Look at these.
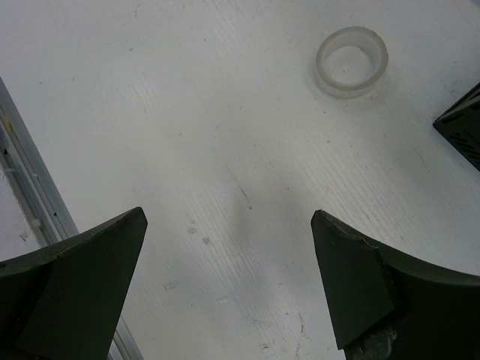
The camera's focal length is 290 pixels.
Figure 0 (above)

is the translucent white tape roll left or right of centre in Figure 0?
right
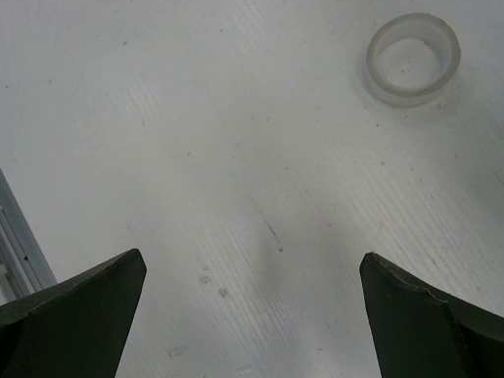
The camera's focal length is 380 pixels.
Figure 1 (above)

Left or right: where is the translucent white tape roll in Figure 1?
right
